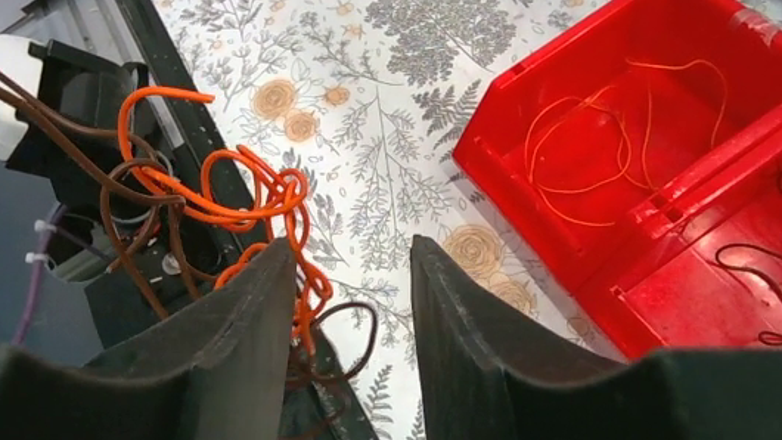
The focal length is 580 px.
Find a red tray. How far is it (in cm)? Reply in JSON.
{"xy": [673, 19], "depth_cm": 37.0}
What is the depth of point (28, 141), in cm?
34.5
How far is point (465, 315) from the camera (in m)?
0.092
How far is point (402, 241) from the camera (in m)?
0.406
